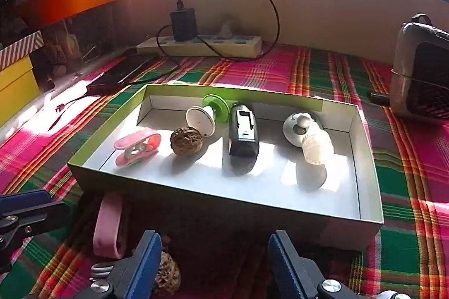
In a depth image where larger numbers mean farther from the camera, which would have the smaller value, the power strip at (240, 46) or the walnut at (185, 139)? The walnut.
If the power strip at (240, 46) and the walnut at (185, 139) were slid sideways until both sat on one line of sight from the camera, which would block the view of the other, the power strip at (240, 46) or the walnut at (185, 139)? The walnut.
